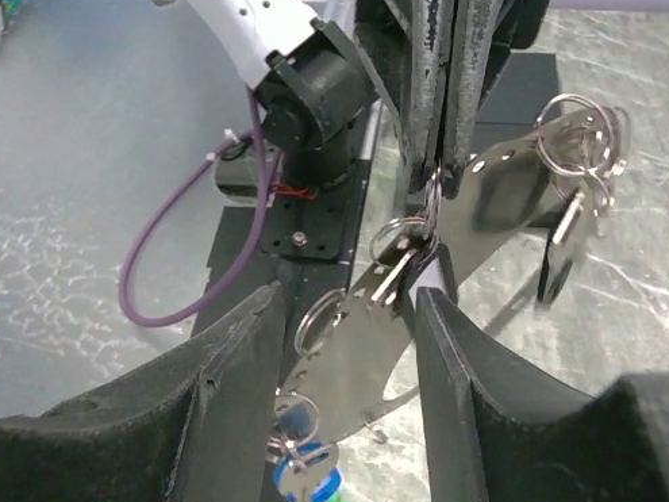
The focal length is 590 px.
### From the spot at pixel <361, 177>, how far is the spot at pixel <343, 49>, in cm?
It's about 13.6 cm.

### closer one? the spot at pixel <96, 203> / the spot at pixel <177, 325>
I'd say the spot at pixel <177, 325>.

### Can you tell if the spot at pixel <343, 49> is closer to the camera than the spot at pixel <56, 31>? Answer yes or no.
Yes

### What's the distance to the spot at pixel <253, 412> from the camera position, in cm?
Its depth is about 11.2 cm.

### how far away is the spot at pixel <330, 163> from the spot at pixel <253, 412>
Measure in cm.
Approximately 41.1 cm.

